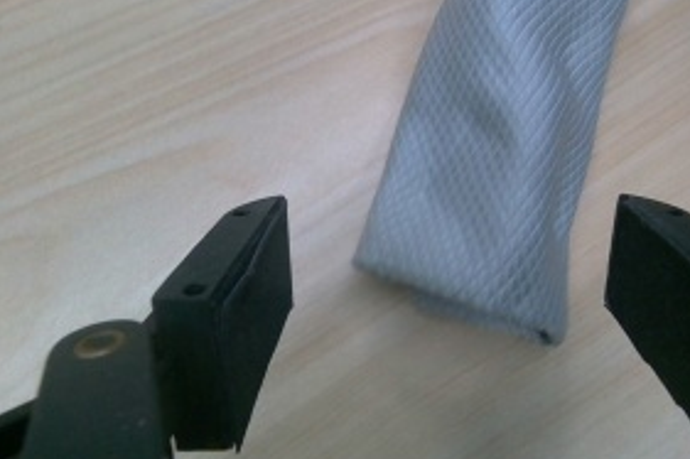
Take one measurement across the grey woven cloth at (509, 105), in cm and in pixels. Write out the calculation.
Physical size ~ 5.7 cm
Endpoints: (413, 78), (593, 130)
Size in the image = sqrt((593 - 413)**2 + (130 - 78)**2) = 187 px
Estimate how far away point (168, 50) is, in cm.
15.9
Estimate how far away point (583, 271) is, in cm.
15.8
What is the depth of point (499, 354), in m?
0.149
